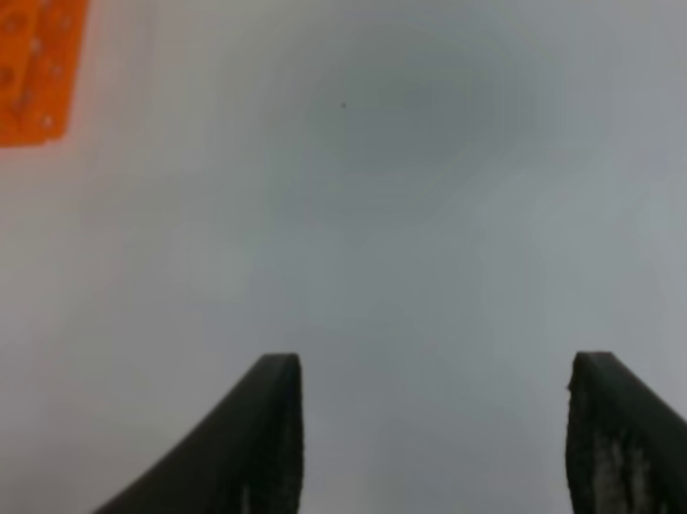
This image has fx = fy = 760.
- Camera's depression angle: 69°
